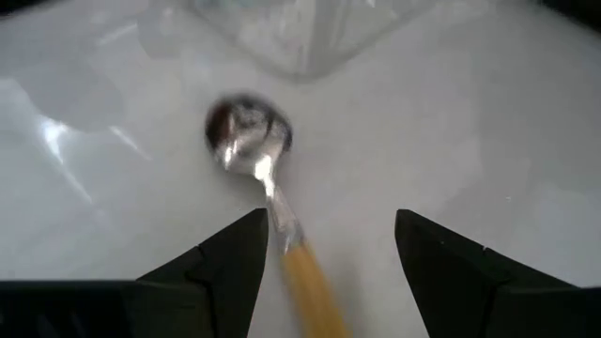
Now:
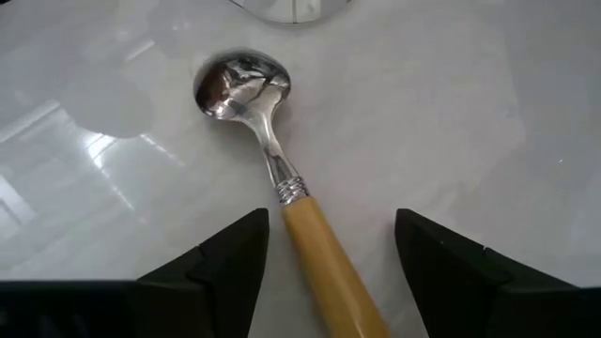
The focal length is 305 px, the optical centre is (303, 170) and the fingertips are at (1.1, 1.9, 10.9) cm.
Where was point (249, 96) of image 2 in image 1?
[253, 143]
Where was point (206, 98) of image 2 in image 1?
[215, 139]
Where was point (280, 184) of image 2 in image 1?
[280, 227]
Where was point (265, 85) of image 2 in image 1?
[267, 134]
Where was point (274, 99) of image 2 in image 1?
[277, 149]
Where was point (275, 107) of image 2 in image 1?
[278, 158]
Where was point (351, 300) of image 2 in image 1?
out of view
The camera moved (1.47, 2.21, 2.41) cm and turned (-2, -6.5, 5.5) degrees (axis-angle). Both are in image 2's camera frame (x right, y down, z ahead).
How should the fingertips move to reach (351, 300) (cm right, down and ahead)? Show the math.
Same point in image 1: out of view, so can't triangulate
Depth ≈ 9.3 cm
Right of the camera = (x − centre x) × depth ÷ focal length = (351 − 303) × 9.3 ÷ 305 = 1.5 cm
Down from the camera = (y − centre y) × depth ÷ focal length = (300 − 170) × 9.3 ÷ 305 = 4.0 cm
From the fingertips = (right, down, depth) − fingertips = (1.5, 4.0, 9.3) − (1.1, 1.9, 10.9) = (0.4, 2.1, -1.6) cm
Between the fingers? maybe
